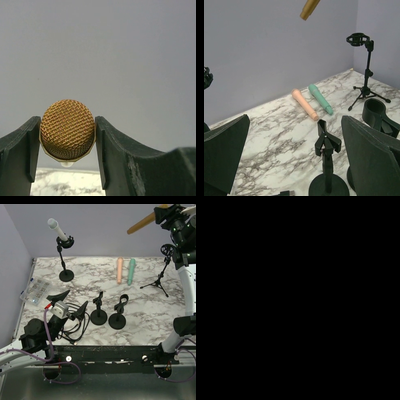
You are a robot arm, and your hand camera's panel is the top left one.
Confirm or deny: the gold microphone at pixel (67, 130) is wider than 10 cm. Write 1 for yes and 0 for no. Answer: 0
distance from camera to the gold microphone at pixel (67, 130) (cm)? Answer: 14.1 cm.
